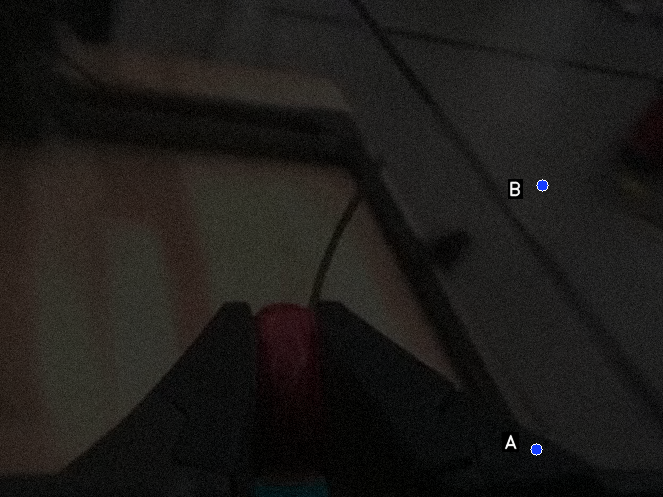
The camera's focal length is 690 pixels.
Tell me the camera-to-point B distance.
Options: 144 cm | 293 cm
293 cm
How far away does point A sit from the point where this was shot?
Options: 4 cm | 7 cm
7 cm
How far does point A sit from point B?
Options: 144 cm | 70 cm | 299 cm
299 cm
